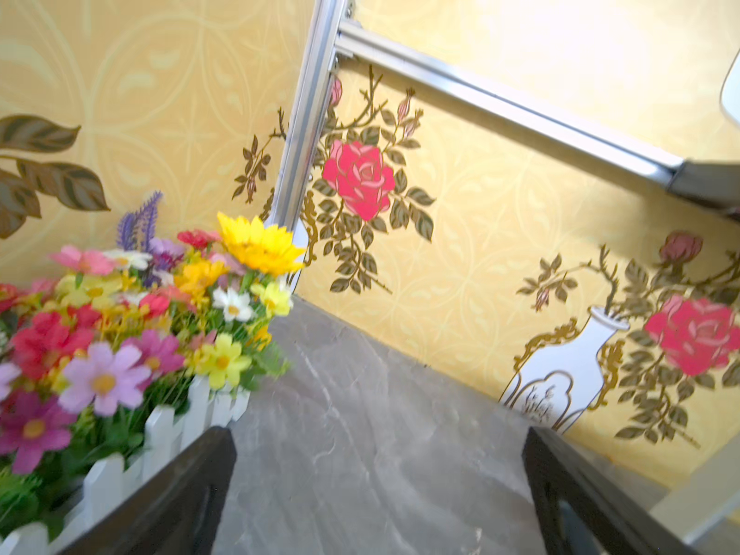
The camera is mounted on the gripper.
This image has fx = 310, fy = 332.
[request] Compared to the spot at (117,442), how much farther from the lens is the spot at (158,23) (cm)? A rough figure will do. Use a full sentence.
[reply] The depth of the spot at (158,23) exceeds that of the spot at (117,442) by 6 centimetres.
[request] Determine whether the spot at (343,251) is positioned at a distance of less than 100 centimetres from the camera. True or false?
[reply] true
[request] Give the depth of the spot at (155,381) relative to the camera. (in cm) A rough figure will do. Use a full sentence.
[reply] The estimated depth of the spot at (155,381) from the camera is 21 centimetres.
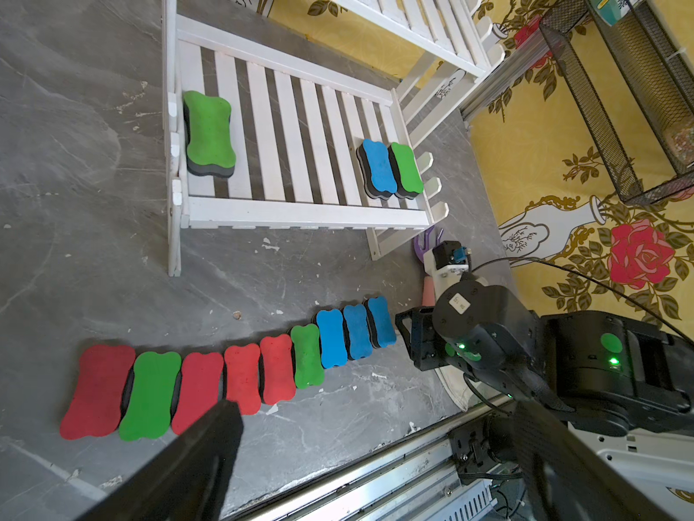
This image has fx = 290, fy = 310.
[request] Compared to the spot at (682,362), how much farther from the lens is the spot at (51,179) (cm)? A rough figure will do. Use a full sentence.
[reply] The depth of the spot at (51,179) exceeds that of the spot at (682,362) by 13 centimetres.
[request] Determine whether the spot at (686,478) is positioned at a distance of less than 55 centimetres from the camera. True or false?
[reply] true
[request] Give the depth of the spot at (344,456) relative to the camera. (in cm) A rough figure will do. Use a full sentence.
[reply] The estimated depth of the spot at (344,456) from the camera is 38 centimetres.
